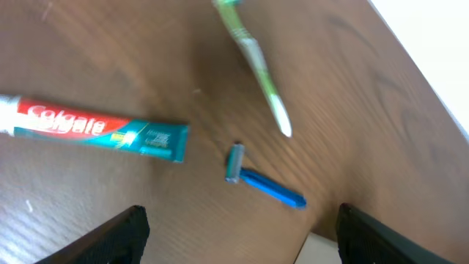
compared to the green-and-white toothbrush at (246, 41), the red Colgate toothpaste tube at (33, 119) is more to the left in this shot.
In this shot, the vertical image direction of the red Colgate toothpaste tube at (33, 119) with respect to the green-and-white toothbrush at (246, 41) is down.
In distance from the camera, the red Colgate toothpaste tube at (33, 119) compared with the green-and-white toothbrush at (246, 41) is closer.
